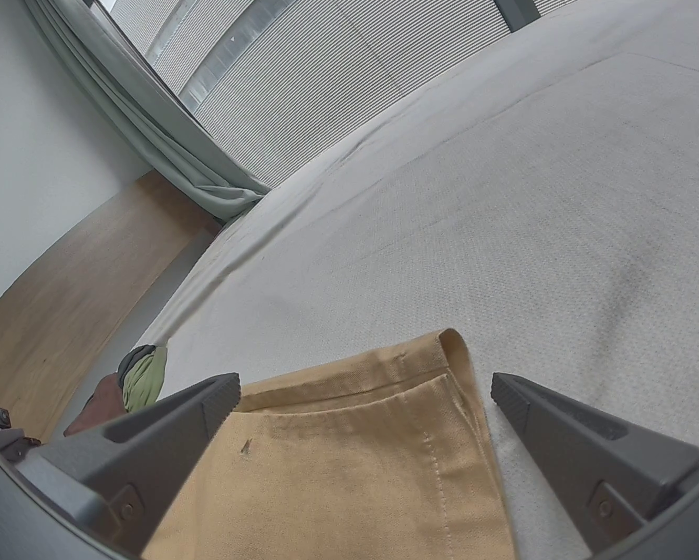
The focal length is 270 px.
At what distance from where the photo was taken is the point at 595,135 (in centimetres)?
13.0

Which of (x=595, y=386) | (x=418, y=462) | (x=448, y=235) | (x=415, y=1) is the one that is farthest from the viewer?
(x=415, y=1)

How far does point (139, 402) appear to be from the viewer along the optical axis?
366 mm

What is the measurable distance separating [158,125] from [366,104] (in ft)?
3.053

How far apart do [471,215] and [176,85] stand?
4.665 feet

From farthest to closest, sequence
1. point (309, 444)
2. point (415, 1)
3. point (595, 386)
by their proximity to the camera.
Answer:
1. point (415, 1)
2. point (309, 444)
3. point (595, 386)

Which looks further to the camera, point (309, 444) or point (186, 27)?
point (186, 27)

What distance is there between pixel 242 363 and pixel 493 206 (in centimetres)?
25.6

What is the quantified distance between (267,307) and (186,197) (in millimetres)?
1233

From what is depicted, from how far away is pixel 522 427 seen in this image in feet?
0.229

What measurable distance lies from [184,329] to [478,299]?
1.839ft

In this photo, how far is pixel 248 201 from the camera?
1.148 meters

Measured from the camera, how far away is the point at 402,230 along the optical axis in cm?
22.5

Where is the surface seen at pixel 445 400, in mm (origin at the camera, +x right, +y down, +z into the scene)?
(35, 46, 97)

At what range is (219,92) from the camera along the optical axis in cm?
93.3

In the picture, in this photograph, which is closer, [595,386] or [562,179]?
[595,386]

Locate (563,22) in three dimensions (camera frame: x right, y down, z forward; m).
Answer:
(0.476, -0.550, 0.328)

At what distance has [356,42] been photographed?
0.767 meters

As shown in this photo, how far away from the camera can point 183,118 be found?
94.1 centimetres

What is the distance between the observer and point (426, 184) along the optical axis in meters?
0.252

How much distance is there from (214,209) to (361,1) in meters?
1.070

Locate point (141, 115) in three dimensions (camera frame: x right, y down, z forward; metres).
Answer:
(-0.938, -0.684, 0.897)

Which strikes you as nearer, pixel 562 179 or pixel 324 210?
pixel 562 179
